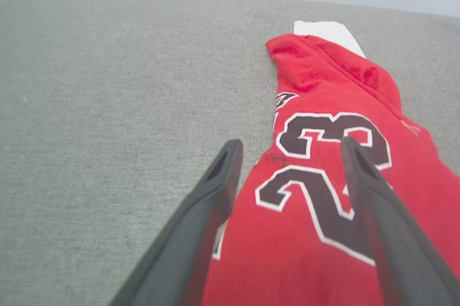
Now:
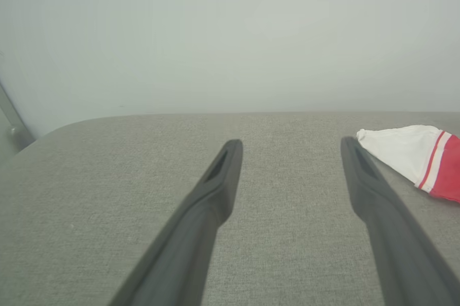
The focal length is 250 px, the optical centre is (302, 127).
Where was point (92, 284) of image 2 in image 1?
[55, 154]
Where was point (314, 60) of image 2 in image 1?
out of view
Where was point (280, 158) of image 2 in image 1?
[261, 42]
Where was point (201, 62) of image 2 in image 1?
out of view
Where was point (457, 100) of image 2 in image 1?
[457, 8]
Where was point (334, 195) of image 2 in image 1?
hidden
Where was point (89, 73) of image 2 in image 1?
out of view
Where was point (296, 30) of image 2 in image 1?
out of view
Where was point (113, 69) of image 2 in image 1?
out of view
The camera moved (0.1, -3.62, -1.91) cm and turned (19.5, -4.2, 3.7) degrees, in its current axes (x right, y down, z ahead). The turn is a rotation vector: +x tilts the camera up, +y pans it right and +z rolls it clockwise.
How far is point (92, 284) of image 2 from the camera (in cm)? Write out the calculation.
Same point in image 1: (55, 154)
Lens distortion: too large to triangulate
Estimated depth ≈ 20.1 cm
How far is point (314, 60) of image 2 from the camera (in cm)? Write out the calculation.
Same point in image 1: out of view, so can't triangulate
Estimated depth ≈ 62.5 cm
